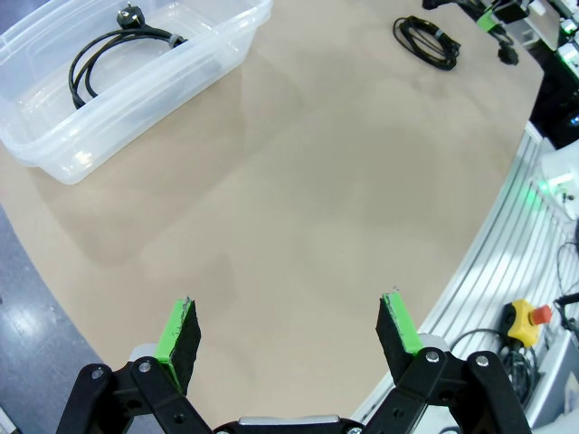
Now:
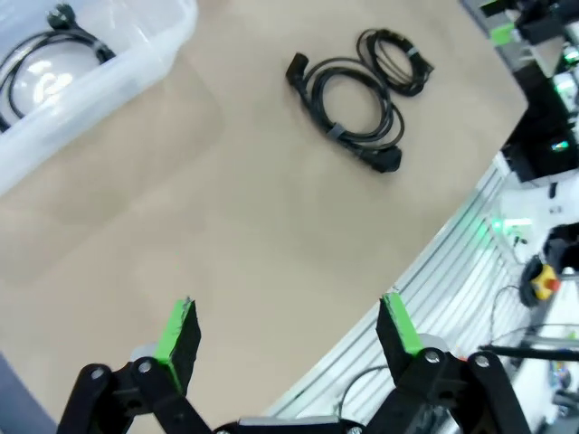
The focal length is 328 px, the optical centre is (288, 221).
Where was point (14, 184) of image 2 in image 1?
[100, 166]
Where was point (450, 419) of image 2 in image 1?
[542, 378]
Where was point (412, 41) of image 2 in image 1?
[436, 24]
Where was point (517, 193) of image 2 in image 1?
[555, 153]
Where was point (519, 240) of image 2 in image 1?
[566, 197]
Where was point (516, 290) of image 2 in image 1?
[573, 246]
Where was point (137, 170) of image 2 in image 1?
[233, 141]
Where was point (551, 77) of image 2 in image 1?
[556, 50]
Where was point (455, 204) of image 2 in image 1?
[509, 157]
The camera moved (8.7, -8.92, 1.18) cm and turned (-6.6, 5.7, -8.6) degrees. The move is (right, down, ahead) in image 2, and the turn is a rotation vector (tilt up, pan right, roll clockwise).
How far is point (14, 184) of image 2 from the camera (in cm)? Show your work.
Same point in image 1: (100, 166)
Lens distortion: too large to triangulate
Depth by eye ≈ 28.2 cm
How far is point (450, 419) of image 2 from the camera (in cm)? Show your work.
Same point in image 1: (542, 378)
Lens distortion: too large to triangulate
Depth by eye ≈ 58.7 cm
